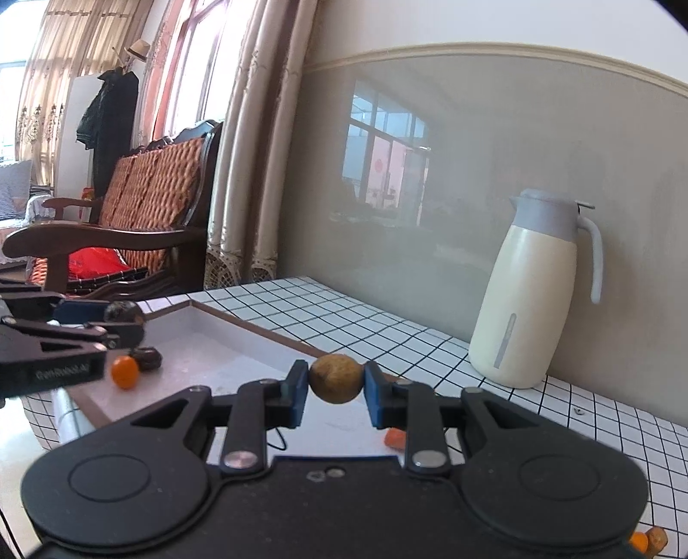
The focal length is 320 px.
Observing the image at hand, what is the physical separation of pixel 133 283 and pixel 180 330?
21.18 inches

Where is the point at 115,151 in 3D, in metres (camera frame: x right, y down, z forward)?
(-1.573, -1.009, 1.704)

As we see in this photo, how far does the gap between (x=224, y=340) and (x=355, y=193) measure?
1.443 ft

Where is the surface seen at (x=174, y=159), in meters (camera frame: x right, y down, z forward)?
(-0.585, -0.481, 0.972)

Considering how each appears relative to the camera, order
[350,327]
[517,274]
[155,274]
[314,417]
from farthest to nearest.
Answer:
[155,274] → [350,327] → [517,274] → [314,417]

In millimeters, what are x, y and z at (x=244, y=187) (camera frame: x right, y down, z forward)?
(-226, -257, 724)

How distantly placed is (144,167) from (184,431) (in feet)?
5.22

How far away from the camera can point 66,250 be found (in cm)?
54.9

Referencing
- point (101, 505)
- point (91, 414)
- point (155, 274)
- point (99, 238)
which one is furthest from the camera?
point (155, 274)

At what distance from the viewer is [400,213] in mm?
616

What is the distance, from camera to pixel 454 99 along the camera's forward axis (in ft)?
1.65

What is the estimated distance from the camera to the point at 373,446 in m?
0.27

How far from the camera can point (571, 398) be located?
1.227ft

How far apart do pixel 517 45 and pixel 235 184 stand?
69.4cm

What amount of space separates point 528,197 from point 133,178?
65.83 inches

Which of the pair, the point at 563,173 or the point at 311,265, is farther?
the point at 311,265

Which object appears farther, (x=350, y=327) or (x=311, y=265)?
(x=311, y=265)

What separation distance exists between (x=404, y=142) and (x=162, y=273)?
74.8 centimetres

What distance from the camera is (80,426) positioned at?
20.8 centimetres

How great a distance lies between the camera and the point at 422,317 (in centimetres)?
60.9

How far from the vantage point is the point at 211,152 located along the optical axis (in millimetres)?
809

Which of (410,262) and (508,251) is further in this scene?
(410,262)

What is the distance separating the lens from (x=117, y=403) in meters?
0.25
